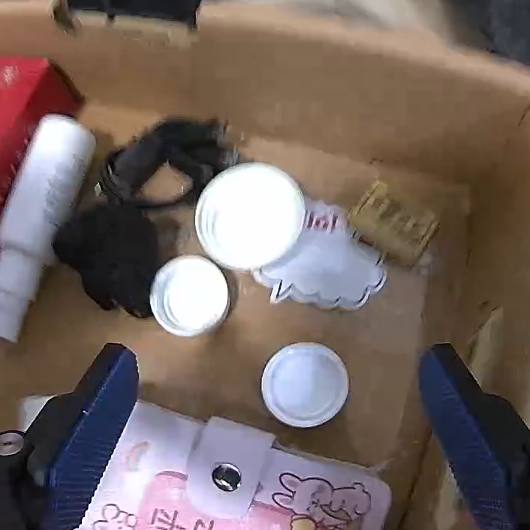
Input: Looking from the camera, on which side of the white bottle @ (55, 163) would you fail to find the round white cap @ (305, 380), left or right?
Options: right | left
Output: left
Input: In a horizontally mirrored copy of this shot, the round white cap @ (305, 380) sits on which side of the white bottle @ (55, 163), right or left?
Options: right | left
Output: left
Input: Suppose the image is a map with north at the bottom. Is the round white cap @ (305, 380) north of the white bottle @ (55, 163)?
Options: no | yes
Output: yes
